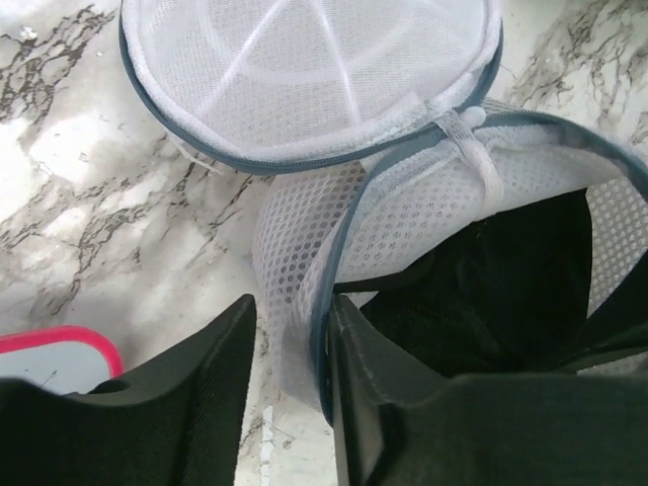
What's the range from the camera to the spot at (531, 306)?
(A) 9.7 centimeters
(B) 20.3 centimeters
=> (B) 20.3 centimeters
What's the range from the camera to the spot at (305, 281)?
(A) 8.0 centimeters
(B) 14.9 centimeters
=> (B) 14.9 centimeters
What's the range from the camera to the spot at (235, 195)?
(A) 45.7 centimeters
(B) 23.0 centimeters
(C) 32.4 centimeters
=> (B) 23.0 centimeters
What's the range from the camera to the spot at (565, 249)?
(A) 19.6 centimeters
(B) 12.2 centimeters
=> (A) 19.6 centimeters
